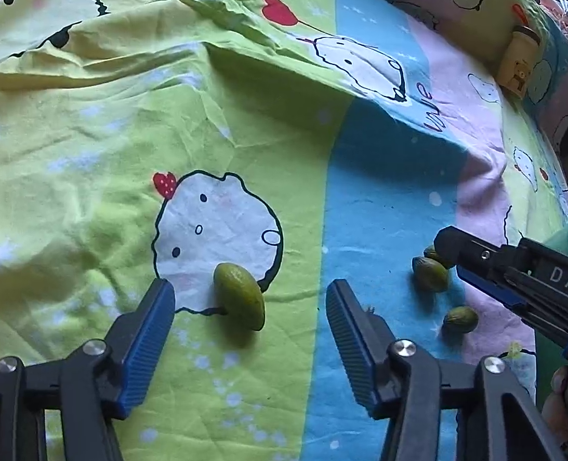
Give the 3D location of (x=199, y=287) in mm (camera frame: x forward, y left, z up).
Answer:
(137, 37, -26)

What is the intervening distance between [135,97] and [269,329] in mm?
134

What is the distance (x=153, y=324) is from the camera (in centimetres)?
8.9

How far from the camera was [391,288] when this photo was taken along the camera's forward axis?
0.18m

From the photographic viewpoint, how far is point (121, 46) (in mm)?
158

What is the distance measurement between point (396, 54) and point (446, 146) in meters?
0.13

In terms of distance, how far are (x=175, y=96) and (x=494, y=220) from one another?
258mm

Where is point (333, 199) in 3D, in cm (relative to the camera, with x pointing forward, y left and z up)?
(19.2, -3.0, 1.9)

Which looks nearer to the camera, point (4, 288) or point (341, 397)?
point (4, 288)

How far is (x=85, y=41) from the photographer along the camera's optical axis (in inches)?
5.68

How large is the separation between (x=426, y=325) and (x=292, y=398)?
0.329 feet

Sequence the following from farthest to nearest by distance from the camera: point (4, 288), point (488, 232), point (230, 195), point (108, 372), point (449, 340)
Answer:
point (488, 232) → point (449, 340) → point (230, 195) → point (4, 288) → point (108, 372)

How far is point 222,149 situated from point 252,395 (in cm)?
12.4

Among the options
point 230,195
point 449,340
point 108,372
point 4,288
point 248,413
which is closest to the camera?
point 108,372

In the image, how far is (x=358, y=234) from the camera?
0.626ft

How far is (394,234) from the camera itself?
0.20 metres

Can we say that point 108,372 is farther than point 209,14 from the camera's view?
No

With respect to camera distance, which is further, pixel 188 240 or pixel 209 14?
pixel 209 14

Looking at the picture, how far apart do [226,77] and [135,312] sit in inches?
5.47

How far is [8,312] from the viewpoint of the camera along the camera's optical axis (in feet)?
0.30

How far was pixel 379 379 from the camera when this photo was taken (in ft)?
0.23

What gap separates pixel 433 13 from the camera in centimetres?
40.6

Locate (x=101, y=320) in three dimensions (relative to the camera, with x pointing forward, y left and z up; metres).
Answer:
(0.092, 0.061, -0.032)
